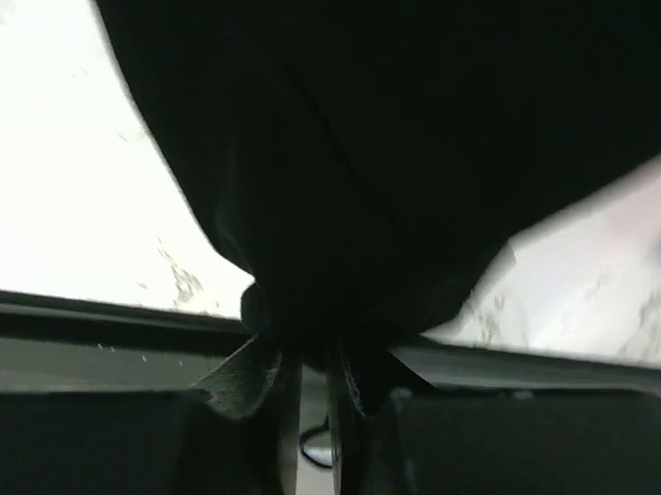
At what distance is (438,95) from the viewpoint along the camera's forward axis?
13.0 centimetres

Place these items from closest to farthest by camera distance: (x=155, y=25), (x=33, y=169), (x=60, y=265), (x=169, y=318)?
(x=155, y=25), (x=33, y=169), (x=60, y=265), (x=169, y=318)

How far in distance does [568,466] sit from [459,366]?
0.296 m

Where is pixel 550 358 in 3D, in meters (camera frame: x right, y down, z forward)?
(0.145, 0.073, 0.321)

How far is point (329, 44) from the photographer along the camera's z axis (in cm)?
12.9

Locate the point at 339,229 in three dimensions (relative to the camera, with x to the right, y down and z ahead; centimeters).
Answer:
(0.2, -0.5, 13.2)

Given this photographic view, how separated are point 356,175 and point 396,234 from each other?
2.0cm

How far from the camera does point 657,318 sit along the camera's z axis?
0.295m

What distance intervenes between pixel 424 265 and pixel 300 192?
1.56 inches

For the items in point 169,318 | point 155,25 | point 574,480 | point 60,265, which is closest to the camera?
point 574,480

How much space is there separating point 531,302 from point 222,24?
0.728 feet

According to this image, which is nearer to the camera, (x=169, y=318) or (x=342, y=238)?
(x=342, y=238)

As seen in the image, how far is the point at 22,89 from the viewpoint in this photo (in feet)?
0.502

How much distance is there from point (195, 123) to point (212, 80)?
0.013 meters

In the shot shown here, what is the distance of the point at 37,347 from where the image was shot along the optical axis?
25.6cm

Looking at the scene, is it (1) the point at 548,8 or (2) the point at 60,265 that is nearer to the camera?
(1) the point at 548,8

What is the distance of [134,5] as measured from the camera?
0.115 m

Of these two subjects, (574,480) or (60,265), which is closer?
(574,480)

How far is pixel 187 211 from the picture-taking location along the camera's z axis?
19.8 cm

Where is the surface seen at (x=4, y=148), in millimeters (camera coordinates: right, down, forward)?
(-118, -36, 168)

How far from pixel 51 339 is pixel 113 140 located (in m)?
0.142

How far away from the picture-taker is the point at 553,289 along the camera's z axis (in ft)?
0.864

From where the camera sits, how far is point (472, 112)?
0.425ft
